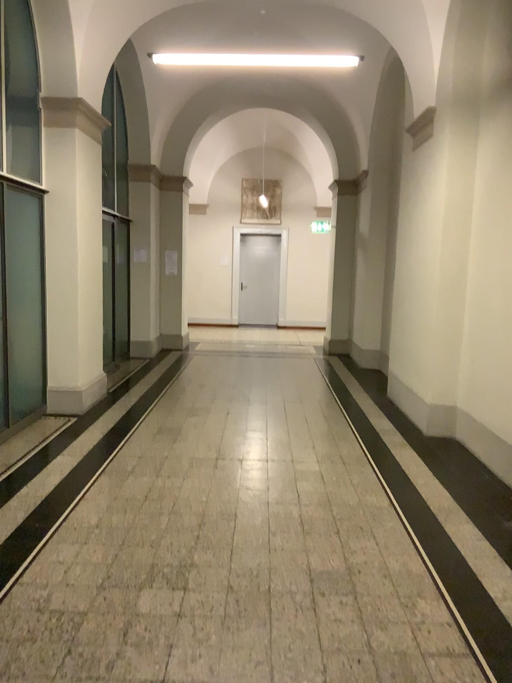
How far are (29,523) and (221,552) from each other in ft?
3.83

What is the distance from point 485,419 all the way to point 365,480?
126 cm

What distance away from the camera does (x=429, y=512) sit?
141 inches

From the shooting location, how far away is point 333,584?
2750 millimetres

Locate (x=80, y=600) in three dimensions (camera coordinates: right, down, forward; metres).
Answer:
(-0.79, 1.20, 2.57)

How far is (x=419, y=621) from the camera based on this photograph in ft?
8.14

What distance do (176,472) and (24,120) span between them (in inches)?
128

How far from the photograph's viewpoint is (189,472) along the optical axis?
412 centimetres

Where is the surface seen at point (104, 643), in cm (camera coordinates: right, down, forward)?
(-60, 123, 228)

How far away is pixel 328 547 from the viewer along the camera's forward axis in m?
3.11

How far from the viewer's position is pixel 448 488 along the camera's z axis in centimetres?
398

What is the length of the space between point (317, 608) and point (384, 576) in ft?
1.51

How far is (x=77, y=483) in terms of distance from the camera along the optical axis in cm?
388

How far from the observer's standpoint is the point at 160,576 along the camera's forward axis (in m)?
2.78

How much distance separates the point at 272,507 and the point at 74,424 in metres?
2.19

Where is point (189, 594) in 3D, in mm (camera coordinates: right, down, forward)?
(-303, 1203, 2633)

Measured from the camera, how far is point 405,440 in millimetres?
4930
